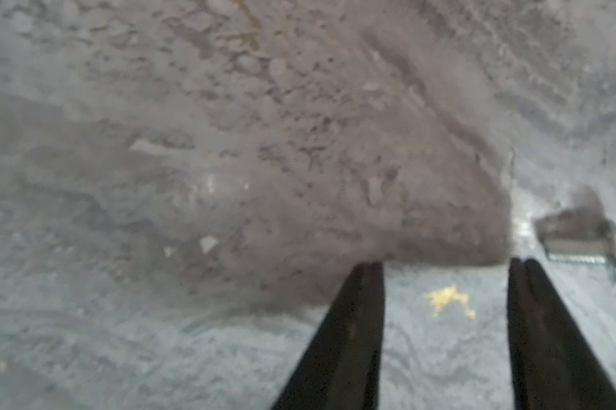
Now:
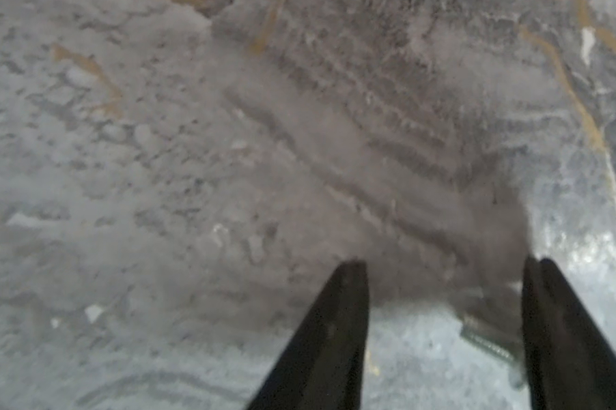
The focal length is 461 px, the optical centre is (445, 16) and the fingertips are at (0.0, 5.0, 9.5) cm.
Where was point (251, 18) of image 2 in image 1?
out of view
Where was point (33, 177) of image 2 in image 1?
[161, 103]
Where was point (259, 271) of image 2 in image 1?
[374, 213]
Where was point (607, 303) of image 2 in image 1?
out of view
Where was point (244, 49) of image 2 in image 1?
out of view
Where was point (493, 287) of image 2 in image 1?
[589, 241]
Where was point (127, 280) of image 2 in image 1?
[245, 214]
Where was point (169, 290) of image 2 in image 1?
[285, 225]
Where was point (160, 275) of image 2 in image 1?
[278, 211]
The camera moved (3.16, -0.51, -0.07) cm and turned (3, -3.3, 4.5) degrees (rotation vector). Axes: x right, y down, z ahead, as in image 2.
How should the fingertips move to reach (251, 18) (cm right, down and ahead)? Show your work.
In image 1: out of view, so can't triangulate
Depth by eye ≈ 8.5 cm
Right of the camera = (x - centre x) · depth / focal length = (251 - 445) · 8.5 / 461 = -3.6 cm
Down from the camera = (y - centre y) · depth / focal length = (18 - 16) · 8.5 / 461 = 0.0 cm
From the fingertips = (right, down, depth) - fingertips = (-3.6, 0.0, 8.5) - (0.0, 5.0, 9.5) = (-3.6, -5.0, -1.0) cm
Between the fingers? no
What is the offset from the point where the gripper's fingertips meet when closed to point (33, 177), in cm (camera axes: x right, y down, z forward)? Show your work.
In image 1: (161, 103)
Lens distortion: small
Corrected for the turn = (161, 103) rotated by (-3, 3.3, -4.5) degrees = (202, 146)
Shift in x = 202 - 33 = 169 px
Pixels from centre = 202 - 445 = -243 px
Depth = (focal length · move right - pixels from centre · move ahead) / shift = (461 · 3.16 - (-243) · (-0.07)) / 169 = (1456.76 - 17.01) / 169 = 1439.75 / 169 = 8.5 cm
Right of the camera ≈ -7.6 cm
Down from the camera ≈ 2.8 cm
From the fingertips = (right, down, depth) - fingertips = (-7.6, 2.8, 8.5) - (0.0, 5.0, 9.5) = (-7.6, -2.2, -1.0) cm
Between the fingers? no
